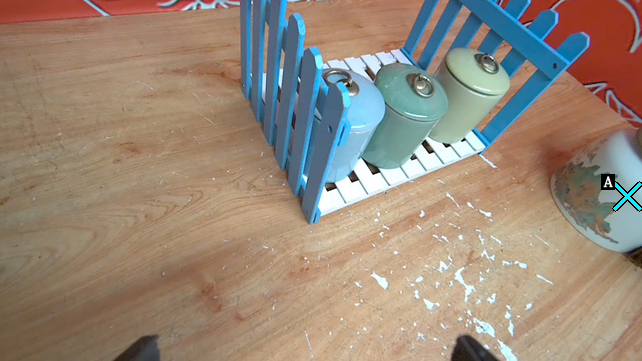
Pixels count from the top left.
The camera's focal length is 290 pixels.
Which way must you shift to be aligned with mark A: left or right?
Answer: right
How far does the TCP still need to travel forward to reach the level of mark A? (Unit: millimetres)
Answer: 229 mm
